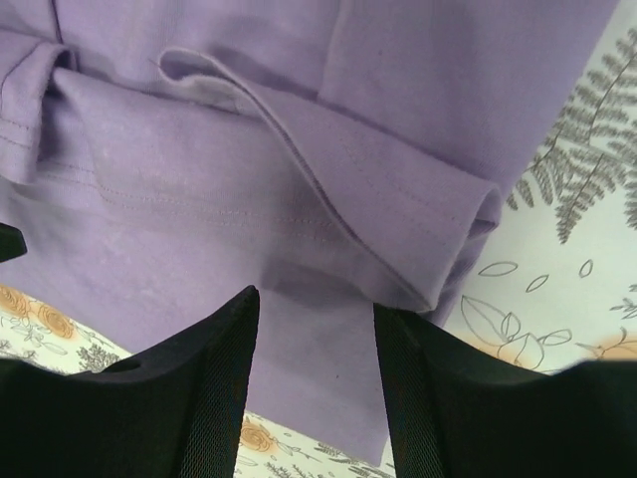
Pixel 66,114 and pixel 314,135: which one is nearer to the camera? Tell me briefly. The closer one is pixel 314,135.
Pixel 33,166 and the folded hem at 398,229: which one is nearer to the camera? Tell me briefly. The closer one is the folded hem at 398,229.
Pixel 186,85 and pixel 416,36: which one is nearer to the camera? Tell me briefly. The closer one is pixel 416,36.
